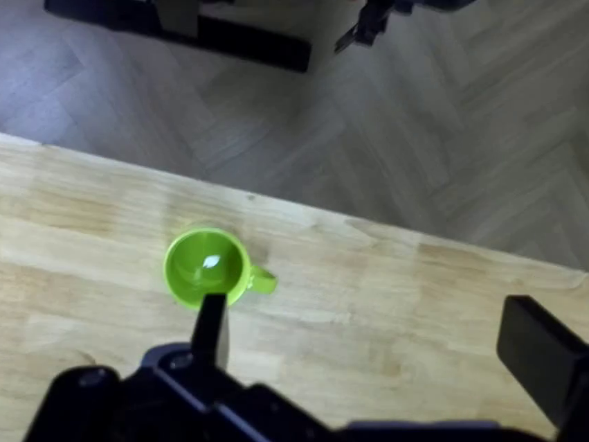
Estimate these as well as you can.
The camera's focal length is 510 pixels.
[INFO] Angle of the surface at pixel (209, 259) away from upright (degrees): 86 degrees
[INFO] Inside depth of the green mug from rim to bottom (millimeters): 88 millimeters
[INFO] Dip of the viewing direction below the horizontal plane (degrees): 78 degrees
